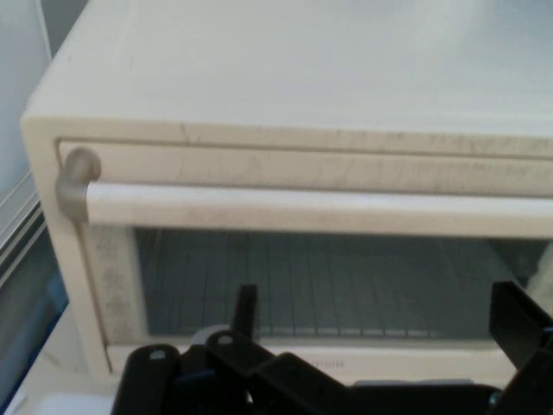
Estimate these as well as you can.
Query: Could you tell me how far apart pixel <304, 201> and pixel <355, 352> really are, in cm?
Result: roughly 18.9 centimetres
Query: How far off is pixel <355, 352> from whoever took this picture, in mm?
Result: roughly 466 millimetres
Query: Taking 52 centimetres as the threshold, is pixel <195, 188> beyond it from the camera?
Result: nope
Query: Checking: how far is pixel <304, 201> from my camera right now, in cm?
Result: roughly 34.1 centimetres
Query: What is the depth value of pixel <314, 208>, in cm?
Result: roughly 34.1 centimetres
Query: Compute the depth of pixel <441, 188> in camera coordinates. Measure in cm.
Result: roughly 36.3 centimetres
